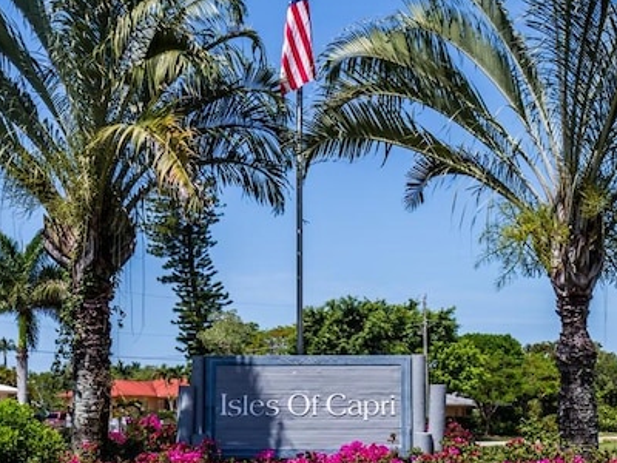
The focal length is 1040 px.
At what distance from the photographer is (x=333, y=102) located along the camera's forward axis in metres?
12.8

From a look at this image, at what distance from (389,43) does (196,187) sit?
3.40 m

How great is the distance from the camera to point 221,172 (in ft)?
46.9

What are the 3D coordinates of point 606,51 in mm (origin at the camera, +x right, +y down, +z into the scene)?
(3539, -2131, 12337)

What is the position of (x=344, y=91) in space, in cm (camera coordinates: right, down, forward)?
(45, -172, 1278)

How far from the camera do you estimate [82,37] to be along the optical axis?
12.5 meters

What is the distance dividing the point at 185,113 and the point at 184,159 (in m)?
2.82

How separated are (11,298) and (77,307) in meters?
29.4

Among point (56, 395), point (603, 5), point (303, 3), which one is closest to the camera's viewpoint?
point (603, 5)

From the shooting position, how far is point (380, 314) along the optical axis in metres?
50.8

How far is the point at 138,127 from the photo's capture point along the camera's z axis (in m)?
11.0

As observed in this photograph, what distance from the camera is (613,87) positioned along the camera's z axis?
1242cm

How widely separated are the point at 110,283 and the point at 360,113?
368 centimetres

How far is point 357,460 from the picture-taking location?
990 cm

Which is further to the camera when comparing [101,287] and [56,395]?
[56,395]

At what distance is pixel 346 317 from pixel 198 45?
38961 millimetres

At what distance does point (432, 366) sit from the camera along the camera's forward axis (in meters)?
53.0

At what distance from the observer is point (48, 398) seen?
182 ft

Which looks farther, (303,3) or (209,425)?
(303,3)

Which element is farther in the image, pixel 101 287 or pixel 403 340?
pixel 403 340

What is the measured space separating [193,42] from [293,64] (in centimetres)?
187

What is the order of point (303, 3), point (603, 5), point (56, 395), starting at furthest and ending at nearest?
point (56, 395)
point (303, 3)
point (603, 5)

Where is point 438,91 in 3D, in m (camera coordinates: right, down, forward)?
(1.60, -1.71, 12.73)
